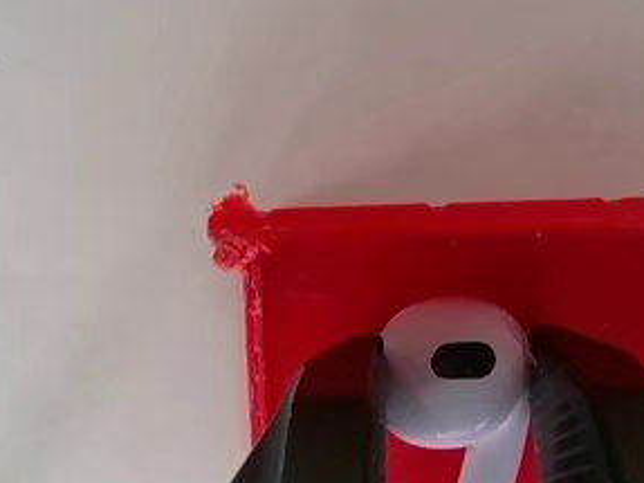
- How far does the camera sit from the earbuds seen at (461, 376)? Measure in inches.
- 3.7 inches
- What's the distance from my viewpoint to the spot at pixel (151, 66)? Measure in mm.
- 117 millimeters
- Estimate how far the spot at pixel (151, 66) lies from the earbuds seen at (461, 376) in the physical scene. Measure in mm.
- 56 millimeters
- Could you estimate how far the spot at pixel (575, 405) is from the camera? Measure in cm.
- 7.7 centimeters
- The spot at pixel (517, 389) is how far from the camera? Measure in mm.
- 95 millimeters
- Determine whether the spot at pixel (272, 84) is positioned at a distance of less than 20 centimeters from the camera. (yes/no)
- yes
